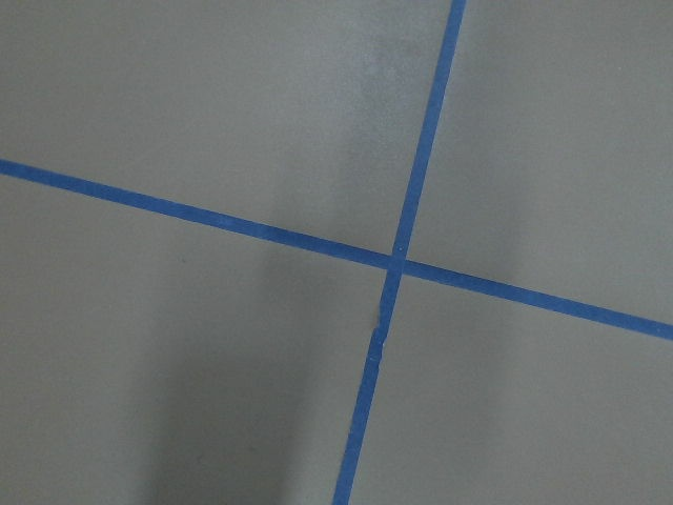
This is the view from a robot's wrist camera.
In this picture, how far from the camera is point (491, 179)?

34.2 cm

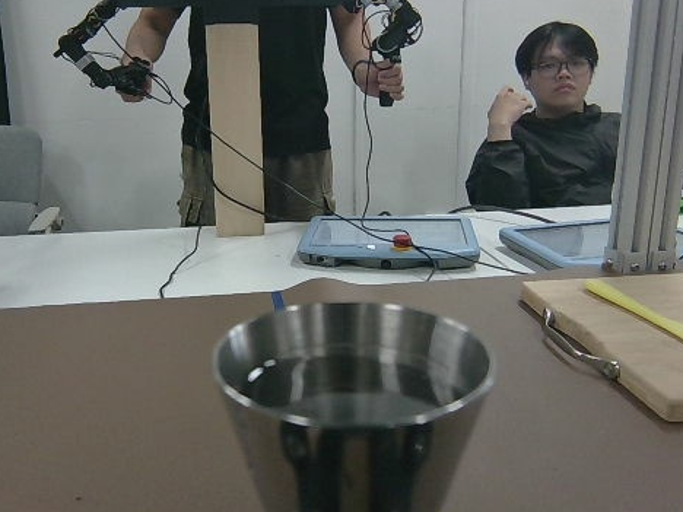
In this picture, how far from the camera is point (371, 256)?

109.6 cm

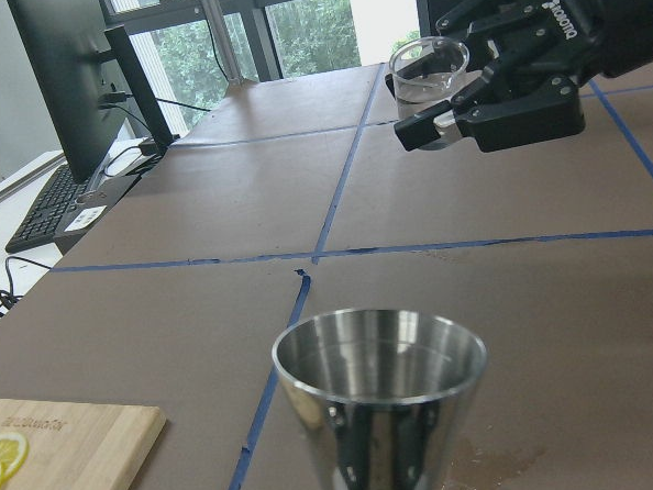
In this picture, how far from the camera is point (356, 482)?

20.8 cm

